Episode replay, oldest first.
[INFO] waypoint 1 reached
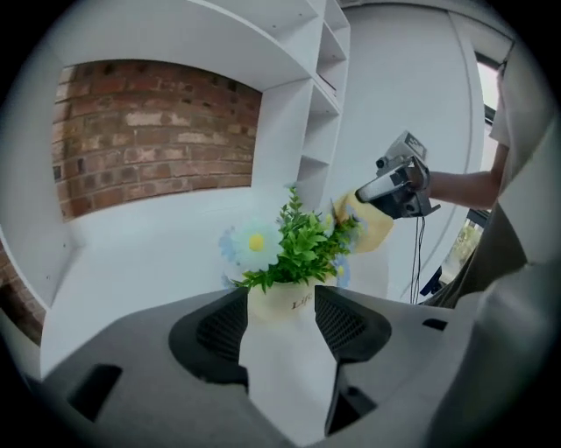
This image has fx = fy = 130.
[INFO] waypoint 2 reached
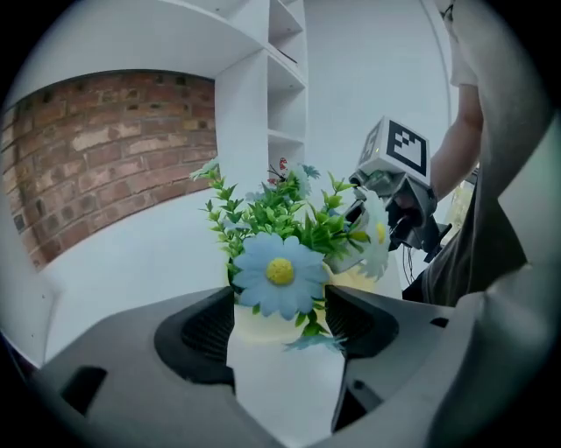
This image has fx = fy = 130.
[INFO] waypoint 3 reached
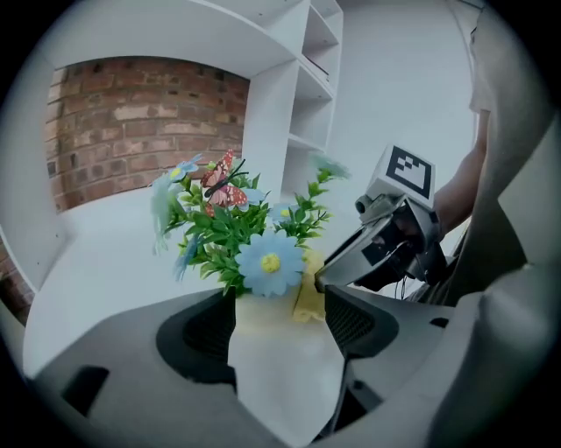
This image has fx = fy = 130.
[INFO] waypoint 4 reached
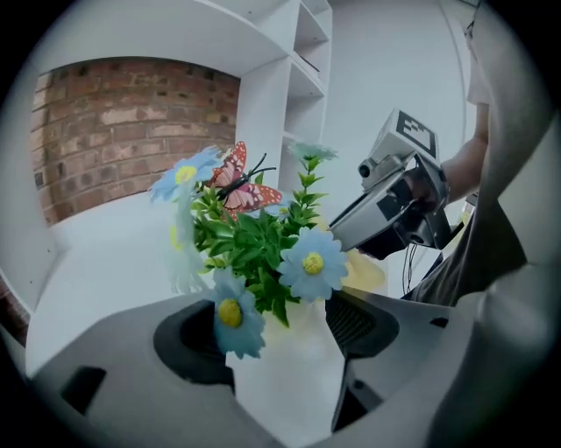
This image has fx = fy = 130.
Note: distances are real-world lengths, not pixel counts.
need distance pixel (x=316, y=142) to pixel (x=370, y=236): 58.4 centimetres
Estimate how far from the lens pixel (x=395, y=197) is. 9.5 centimetres
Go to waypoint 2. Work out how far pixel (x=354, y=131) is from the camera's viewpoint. 42.4 centimetres
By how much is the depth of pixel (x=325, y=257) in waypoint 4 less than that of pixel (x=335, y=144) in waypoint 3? 45.2 centimetres
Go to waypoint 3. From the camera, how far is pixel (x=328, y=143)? 54.2 centimetres
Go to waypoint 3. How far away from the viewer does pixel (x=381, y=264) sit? 10.3 centimetres
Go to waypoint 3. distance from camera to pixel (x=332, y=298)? 7.7 centimetres
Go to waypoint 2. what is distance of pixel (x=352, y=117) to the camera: 40.3 centimetres
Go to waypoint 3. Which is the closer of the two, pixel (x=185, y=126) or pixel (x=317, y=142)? pixel (x=185, y=126)
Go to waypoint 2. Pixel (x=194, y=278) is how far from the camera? 20.0 centimetres
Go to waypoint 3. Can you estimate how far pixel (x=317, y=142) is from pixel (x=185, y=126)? 55.6 centimetres
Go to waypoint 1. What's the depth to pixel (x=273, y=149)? 45.5 centimetres
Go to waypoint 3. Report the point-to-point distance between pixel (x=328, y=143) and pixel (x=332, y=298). 65.0 centimetres
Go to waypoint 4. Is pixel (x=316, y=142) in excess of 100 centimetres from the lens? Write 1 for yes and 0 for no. 0
